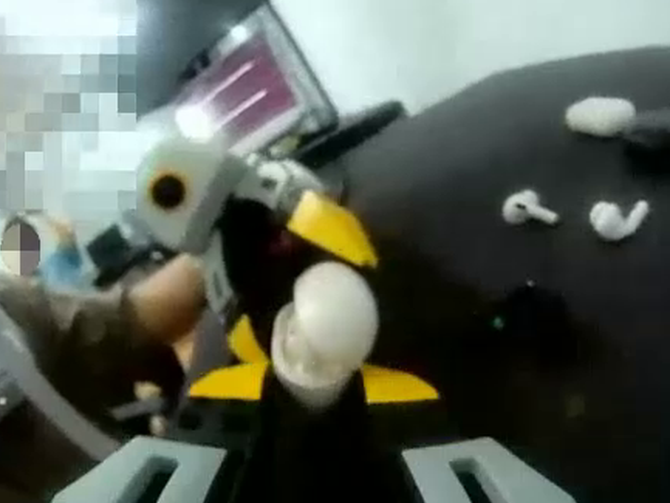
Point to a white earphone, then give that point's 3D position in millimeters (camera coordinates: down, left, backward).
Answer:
(525, 209), at (-19, -98, -147)

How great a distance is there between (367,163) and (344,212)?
35.8cm

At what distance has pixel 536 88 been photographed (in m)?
0.349

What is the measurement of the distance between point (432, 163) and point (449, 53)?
0.672m

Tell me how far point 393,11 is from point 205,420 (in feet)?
3.679

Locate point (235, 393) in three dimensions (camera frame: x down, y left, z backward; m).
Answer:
(0.044, 0.029, -0.089)

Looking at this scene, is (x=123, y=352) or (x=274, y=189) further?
(x=123, y=352)

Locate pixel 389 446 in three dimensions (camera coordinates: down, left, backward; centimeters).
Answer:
(4.7, -1.3, -6.8)

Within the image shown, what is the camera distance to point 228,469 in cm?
5.7

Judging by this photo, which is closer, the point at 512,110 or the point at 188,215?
the point at 188,215

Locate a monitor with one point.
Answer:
(225,44)

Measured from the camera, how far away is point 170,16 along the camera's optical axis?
1.871 feet

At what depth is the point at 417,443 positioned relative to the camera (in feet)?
0.224

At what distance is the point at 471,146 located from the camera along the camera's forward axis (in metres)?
0.300

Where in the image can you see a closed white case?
(601, 116)

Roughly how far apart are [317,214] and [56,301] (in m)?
0.372

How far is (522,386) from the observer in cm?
8.5

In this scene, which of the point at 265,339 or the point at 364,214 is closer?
the point at 265,339

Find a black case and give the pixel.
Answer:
[663, 132]

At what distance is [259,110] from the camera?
70.1 cm

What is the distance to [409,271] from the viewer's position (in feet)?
0.589
